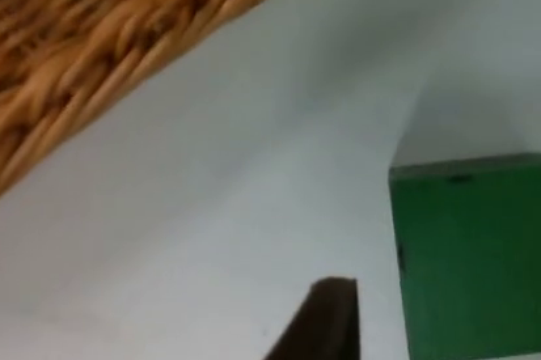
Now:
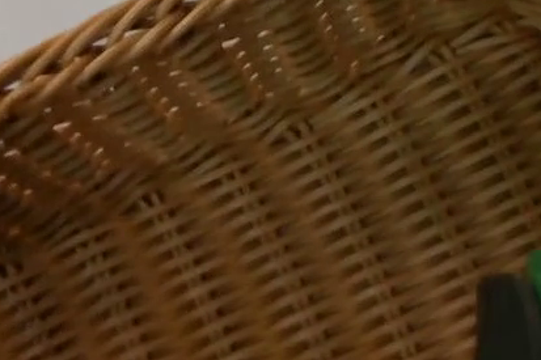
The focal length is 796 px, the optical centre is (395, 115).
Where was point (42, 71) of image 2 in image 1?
out of view
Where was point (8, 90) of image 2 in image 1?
out of view
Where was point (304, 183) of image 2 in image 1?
out of view
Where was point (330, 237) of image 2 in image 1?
out of view
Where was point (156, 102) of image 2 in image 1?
out of view
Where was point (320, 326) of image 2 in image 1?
out of view
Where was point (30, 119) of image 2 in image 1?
out of view
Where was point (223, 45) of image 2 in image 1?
out of view
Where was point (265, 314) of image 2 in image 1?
out of view
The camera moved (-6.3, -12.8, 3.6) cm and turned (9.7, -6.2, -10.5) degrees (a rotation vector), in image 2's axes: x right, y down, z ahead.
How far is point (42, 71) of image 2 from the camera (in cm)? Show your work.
In image 1: out of view, so can't triangulate
Depth: about 19.5 cm
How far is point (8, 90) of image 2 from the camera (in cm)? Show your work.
In image 1: out of view, so can't triangulate
Depth: about 19.5 cm
